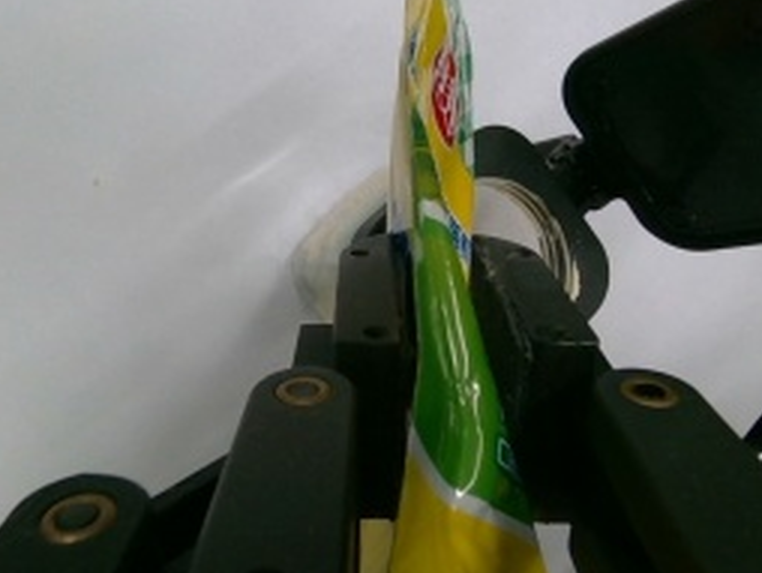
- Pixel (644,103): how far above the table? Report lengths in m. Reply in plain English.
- Its height is 0.113 m.
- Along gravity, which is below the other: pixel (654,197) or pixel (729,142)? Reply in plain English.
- It's pixel (654,197).
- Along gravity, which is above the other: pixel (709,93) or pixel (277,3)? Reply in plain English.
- Pixel (709,93) is higher.
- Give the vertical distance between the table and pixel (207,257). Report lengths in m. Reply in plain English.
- It's 0.000 m up.
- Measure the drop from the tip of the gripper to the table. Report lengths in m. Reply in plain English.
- The drop is 0.155 m.
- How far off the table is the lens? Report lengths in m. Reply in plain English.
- The camera is at 0.255 m.
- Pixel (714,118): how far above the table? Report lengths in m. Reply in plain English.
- Its height is 0.129 m.
